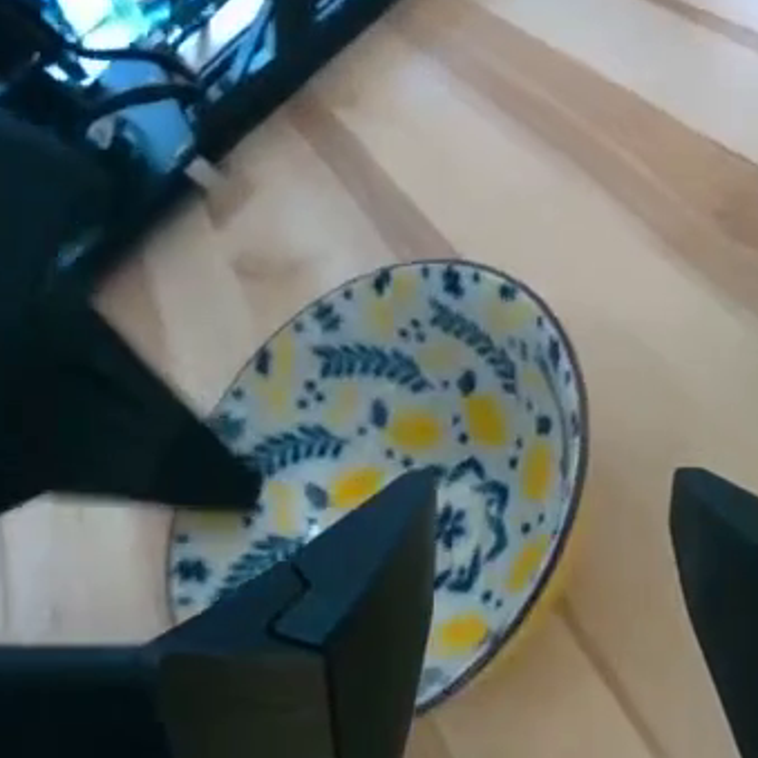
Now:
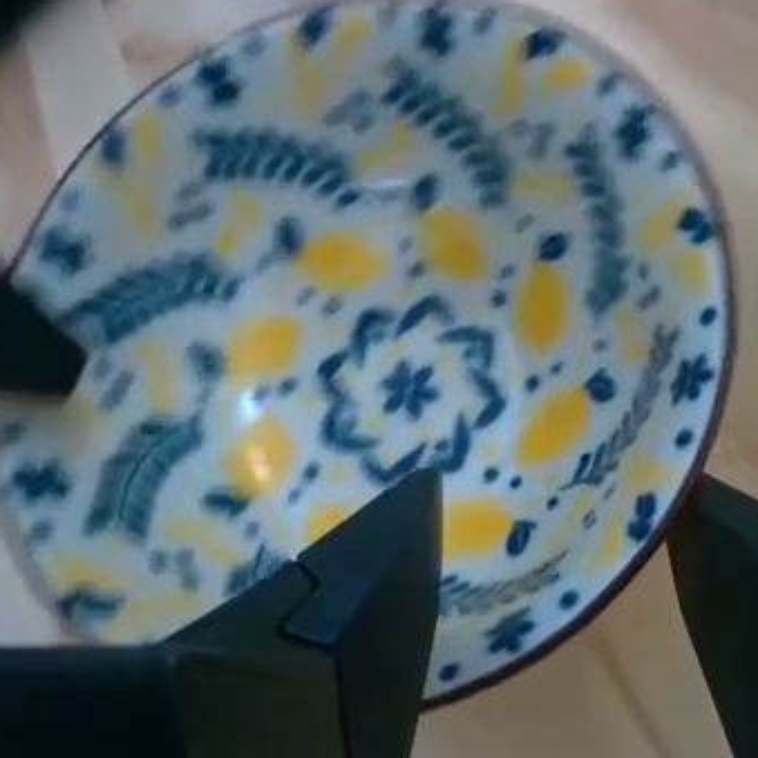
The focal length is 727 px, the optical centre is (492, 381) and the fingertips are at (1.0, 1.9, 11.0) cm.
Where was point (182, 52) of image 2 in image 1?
[291, 285]
